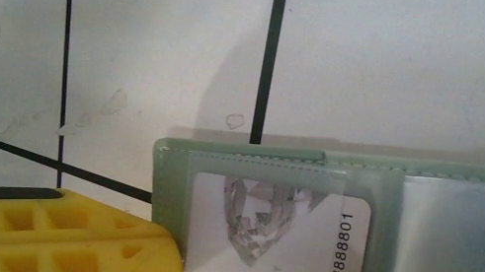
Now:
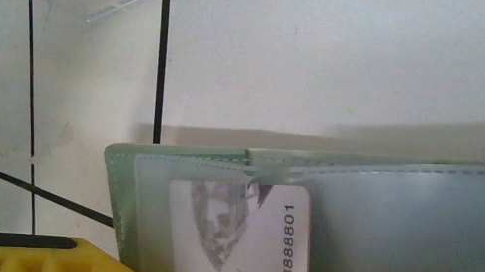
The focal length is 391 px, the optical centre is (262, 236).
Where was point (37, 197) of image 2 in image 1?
[65, 175]
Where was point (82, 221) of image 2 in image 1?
[131, 204]
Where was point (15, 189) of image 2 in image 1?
[33, 166]
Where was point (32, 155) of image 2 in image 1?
[62, 126]
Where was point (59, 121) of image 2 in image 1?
[105, 88]
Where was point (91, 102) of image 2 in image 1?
[155, 66]
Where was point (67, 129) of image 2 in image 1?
[117, 97]
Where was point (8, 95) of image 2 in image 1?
[30, 56]
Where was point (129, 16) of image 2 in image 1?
out of view
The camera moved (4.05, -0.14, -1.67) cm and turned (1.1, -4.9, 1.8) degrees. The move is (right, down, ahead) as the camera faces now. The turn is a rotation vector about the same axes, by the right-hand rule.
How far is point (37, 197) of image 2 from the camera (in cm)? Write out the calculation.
In image 1: (65, 175)
Lens distortion: small
With the camera's turn undone = (65, 175) rotated by (-1.1, 4.9, -1.8) degrees = (104, 190)
Disparity in x = 104 − 37 = 67 px
Pixels from centre = 104 − 262 = -158 px
Depth = (focal length × move right − pixels from centre × move ahead) / disparity = (391 × 4.05 − (-158) × (-1.67)) / 67 = (1583.55 − 263.86) / 67 = 1319.69 / 67 = 19.7 cm
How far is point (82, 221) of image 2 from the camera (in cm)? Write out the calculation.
In image 1: (131, 204)
Lens distortion: small
With the camera's turn undone = (131, 204) rotated by (-1.1, 4.9, -1.8) degrees = (167, 216)
Disparity in x = 167 − 82 = 85 px
Pixels from centre = 167 − 262 = -95 px
Depth = (focal length × move right − pixels from centre × move ahead) / disparity = (391 × 4.05 − (-95) × (-1.67)) / 85 = (1583.55 − 158.65) / 85 = 1424.9 / 85 = 16.8 cm
